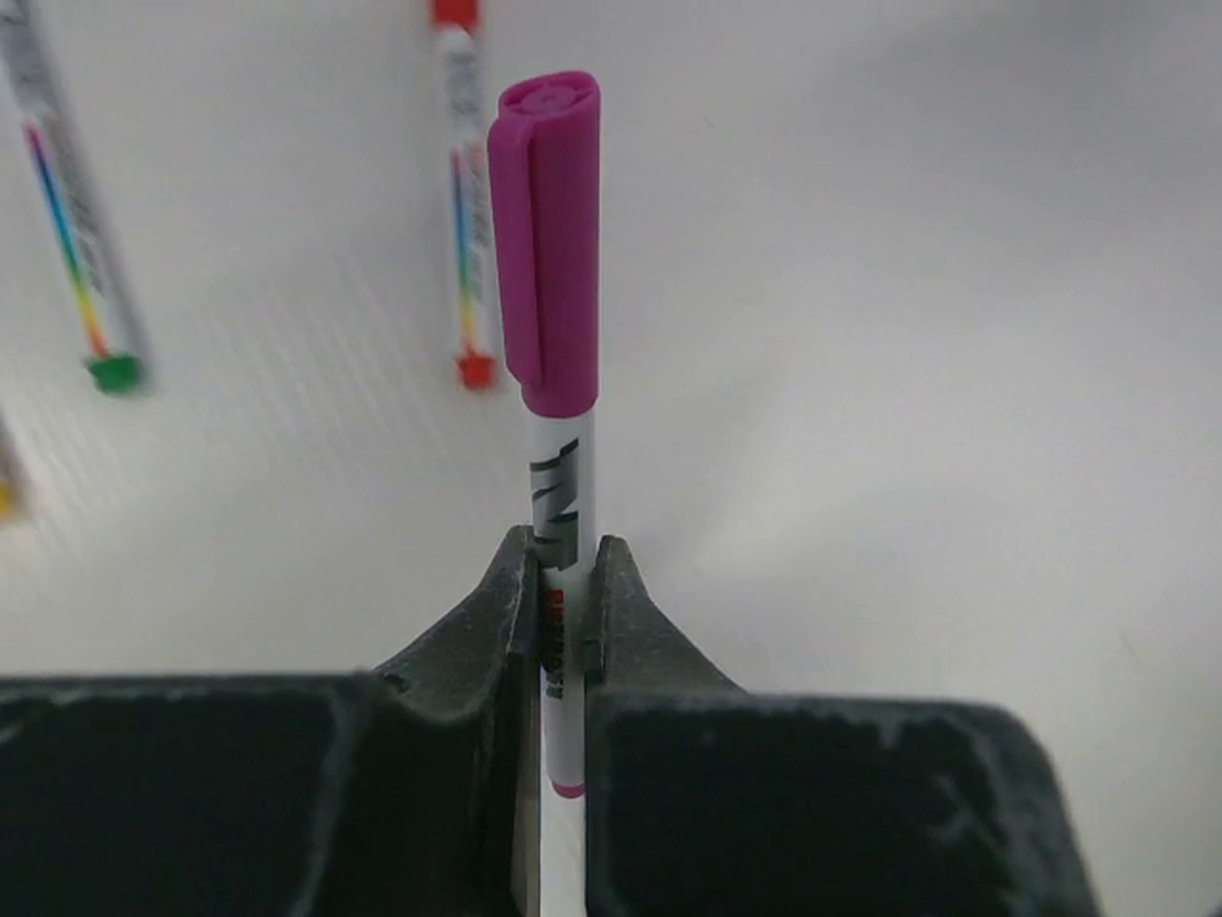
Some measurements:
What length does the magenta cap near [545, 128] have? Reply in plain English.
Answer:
Approximately 0.04 m.
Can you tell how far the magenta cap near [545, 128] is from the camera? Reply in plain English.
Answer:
Around 0.08 m.
